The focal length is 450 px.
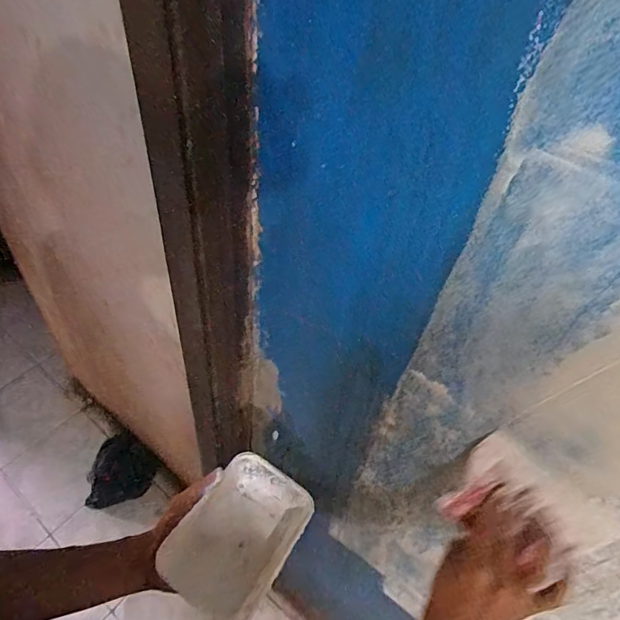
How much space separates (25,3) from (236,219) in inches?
13.31

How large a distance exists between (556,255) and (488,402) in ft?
0.54

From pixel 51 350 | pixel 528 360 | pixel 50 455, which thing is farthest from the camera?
pixel 51 350

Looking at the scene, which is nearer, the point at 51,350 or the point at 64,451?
the point at 64,451

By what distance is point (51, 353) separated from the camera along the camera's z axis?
178.0cm

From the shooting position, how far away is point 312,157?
1.417 feet

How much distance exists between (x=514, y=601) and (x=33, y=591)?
0.46 metres

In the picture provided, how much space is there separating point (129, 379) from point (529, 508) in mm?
1085

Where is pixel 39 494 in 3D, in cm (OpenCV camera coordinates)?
(-90.7, 61.8, 150.4)

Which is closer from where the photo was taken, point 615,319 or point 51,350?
point 615,319

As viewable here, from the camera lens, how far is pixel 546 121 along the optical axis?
0.872 ft

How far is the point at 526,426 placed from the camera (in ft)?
1.34

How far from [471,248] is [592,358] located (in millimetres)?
116

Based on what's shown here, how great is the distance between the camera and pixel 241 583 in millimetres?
508

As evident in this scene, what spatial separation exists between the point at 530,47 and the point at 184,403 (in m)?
1.08

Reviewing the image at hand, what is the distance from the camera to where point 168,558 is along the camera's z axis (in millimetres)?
492

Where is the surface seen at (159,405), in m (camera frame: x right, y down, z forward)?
(-0.420, 0.263, 1.249)

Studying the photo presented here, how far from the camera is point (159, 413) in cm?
127.8

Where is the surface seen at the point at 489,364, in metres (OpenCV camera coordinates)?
(0.153, 0.046, 0.393)

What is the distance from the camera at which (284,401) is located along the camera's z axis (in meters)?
0.67

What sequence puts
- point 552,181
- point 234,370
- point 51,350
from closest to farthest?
point 552,181 < point 234,370 < point 51,350

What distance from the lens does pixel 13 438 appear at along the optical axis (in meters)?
1.61

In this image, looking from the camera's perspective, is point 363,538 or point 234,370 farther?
point 363,538
